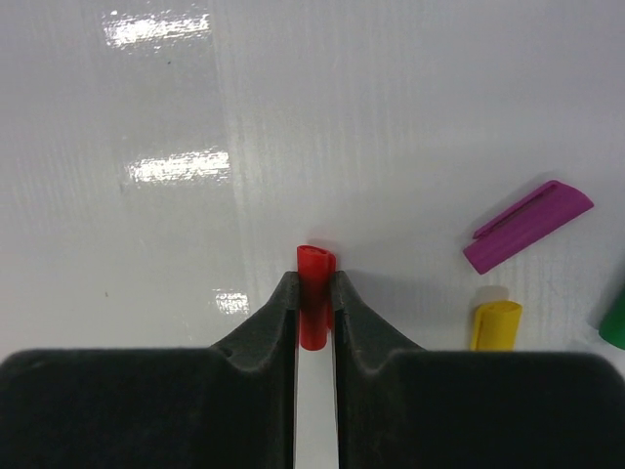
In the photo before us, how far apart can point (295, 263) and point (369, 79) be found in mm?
72

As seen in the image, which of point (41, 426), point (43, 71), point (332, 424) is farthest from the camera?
point (332, 424)

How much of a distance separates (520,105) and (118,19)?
0.14m

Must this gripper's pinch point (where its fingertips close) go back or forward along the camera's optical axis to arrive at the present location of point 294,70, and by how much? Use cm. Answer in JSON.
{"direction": "back", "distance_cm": 1.9}

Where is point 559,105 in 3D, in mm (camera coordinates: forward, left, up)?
(122, -77, 43)

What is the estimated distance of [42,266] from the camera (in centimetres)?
16.8

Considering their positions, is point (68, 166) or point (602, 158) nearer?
point (602, 158)

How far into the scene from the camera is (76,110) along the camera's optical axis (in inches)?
5.73

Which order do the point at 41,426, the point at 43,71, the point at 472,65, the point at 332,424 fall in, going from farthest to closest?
the point at 332,424 → the point at 43,71 → the point at 472,65 → the point at 41,426

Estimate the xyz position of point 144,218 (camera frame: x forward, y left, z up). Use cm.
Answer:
(15.4, 7.1, 0.9)

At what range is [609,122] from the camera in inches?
4.77

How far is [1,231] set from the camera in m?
0.17

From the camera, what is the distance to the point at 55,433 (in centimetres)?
3.1

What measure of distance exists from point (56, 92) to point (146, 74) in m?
0.04

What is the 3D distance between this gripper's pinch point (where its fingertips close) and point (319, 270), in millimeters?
11

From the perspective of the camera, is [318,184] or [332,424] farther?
[332,424]

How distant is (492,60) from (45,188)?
0.578ft

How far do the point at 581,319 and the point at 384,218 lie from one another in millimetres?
82

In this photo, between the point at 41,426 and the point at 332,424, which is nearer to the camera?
the point at 41,426

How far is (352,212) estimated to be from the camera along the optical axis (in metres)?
0.14

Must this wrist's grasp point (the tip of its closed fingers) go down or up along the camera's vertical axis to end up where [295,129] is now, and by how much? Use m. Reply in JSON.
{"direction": "up", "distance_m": 0.055}

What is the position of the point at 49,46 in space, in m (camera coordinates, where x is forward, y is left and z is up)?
(0.140, 0.100, 0.071)

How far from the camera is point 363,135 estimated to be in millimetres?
133

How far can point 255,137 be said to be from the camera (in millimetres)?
139

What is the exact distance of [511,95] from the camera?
4.84 inches

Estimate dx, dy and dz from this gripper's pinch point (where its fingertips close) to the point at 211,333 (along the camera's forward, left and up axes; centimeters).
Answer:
(1.6, 4.5, -2.5)

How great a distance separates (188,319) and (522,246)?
13.4 centimetres
